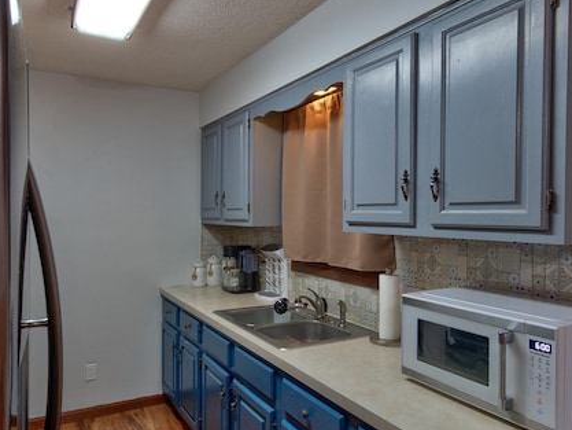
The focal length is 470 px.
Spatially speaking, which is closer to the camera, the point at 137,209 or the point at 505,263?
the point at 505,263

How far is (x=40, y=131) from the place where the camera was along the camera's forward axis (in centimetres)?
312

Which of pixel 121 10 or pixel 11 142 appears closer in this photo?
pixel 11 142

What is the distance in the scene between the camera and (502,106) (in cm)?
131

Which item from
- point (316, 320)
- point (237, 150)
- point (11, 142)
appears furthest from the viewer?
point (237, 150)

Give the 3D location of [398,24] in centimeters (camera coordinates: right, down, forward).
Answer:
(39, -66, 168)

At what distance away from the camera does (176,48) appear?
270 cm

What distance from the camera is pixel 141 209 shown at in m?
3.45

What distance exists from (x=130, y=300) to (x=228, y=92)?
1.62 m

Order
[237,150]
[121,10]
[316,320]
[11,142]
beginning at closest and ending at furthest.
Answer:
[11,142], [121,10], [316,320], [237,150]

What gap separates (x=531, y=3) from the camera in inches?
49.3

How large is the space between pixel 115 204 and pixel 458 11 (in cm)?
263

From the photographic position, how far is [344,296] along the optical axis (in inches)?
97.2

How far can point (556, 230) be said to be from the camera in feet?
3.91

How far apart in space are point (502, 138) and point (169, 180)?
2673 mm

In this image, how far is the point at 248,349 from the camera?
2.04 m

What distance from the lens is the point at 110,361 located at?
332 centimetres

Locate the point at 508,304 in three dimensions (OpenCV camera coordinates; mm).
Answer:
(645, 260, 1356)

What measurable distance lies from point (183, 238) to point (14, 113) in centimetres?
302

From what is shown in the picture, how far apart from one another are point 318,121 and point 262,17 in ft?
1.93

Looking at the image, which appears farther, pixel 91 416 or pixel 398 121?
pixel 91 416

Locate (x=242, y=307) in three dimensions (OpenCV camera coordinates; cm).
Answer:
(-26, 55, 278)

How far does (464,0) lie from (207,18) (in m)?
1.27
